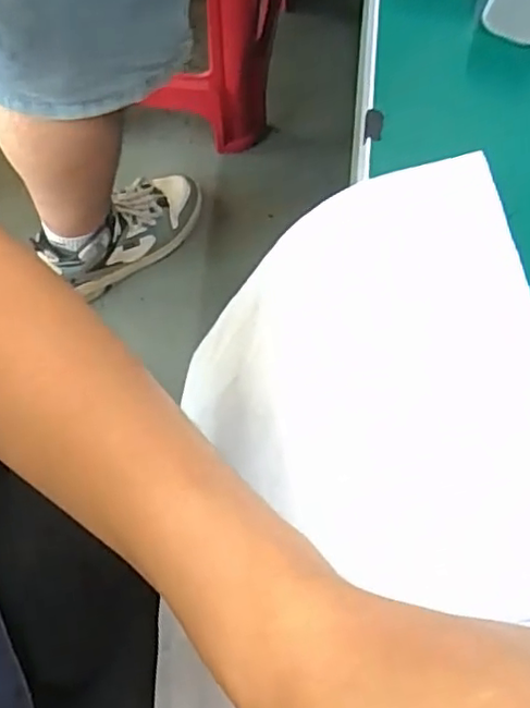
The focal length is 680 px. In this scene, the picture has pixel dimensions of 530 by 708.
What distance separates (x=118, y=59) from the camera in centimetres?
58.2

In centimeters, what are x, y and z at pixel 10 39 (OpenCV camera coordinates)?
(-19.6, -23.9, 50.4)

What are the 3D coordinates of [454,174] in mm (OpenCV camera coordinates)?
(76, -73, 285)

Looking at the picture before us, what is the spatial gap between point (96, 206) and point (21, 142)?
12.6 cm

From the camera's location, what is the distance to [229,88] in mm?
1014

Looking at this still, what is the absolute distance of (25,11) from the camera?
1.592 feet

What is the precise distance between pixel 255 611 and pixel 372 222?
18.5 cm

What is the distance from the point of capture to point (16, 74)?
554 mm

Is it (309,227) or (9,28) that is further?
(9,28)

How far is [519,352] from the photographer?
0.898 ft

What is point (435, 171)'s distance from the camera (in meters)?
0.286

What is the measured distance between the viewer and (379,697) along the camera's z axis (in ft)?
0.446

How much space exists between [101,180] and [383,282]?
0.520 m

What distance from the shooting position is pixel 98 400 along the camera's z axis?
0.192m

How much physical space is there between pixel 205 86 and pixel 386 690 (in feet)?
3.236

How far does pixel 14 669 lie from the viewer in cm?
31.0

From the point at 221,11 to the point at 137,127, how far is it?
25.4 centimetres

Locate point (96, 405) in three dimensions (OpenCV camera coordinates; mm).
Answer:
(-49, 15, 191)

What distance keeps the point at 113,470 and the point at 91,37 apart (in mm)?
472
